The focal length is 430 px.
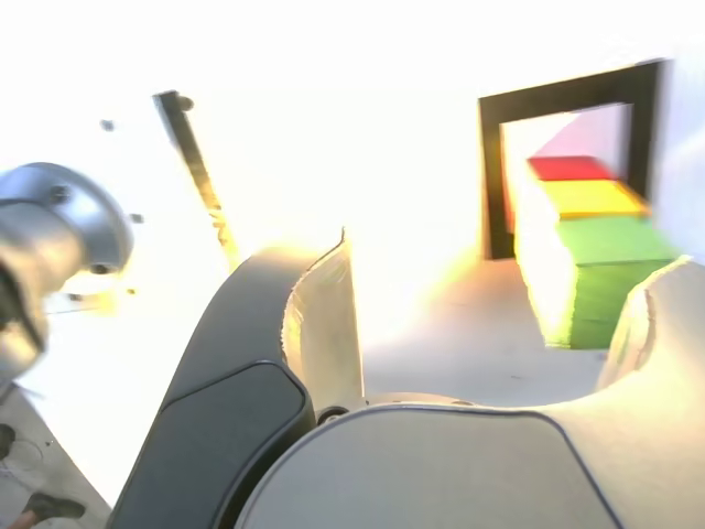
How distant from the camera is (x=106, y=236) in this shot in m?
0.32

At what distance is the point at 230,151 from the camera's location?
0.920 ft

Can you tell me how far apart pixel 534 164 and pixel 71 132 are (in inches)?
11.83

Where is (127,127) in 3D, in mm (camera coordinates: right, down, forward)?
(-147, -92, 283)

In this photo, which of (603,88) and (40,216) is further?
(40,216)

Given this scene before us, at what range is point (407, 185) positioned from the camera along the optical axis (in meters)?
0.27

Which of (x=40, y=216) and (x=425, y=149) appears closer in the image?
(x=425, y=149)

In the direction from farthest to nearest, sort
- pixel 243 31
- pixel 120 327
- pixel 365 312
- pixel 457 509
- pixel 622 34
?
1. pixel 120 327
2. pixel 365 312
3. pixel 243 31
4. pixel 622 34
5. pixel 457 509

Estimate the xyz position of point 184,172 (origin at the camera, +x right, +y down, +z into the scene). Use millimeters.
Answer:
(-113, -63, 293)

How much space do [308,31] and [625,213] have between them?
0.19m

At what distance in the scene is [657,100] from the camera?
0.23m

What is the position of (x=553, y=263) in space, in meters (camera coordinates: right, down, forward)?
(0.084, -0.001, 0.177)

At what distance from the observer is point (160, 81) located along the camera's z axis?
265mm

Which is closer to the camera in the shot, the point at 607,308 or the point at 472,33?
the point at 607,308

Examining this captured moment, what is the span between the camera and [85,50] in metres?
0.26

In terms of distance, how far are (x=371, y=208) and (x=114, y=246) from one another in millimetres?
196

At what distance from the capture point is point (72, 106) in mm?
282

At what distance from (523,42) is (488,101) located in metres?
0.03

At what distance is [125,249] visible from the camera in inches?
12.86

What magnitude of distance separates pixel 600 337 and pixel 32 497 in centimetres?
245.2

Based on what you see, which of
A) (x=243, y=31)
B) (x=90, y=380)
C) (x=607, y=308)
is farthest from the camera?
(x=90, y=380)

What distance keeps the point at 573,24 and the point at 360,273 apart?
0.19 meters

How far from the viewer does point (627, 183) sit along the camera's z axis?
0.25m
